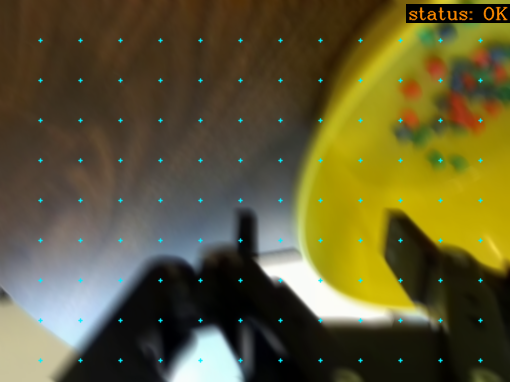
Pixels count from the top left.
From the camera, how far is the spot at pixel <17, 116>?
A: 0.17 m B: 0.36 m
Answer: A: 0.17 m
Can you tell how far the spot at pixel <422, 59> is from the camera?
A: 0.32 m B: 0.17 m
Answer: B: 0.17 m
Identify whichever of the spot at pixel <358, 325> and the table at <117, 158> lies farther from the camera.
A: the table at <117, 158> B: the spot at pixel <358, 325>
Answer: A: the table at <117, 158>
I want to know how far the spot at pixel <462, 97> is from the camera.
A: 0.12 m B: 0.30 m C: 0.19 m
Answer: C: 0.19 m
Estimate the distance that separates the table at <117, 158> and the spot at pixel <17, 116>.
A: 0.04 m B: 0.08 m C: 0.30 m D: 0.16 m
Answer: A: 0.04 m
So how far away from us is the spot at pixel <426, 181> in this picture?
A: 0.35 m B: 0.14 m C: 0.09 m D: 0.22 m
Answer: D: 0.22 m
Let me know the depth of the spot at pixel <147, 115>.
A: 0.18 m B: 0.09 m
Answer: A: 0.18 m
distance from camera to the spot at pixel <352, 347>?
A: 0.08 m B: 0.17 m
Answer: A: 0.08 m
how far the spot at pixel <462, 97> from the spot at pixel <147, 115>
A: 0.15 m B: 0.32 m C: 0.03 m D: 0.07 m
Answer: A: 0.15 m
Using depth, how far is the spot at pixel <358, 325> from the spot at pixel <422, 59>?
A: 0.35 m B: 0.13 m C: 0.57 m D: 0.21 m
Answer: B: 0.13 m
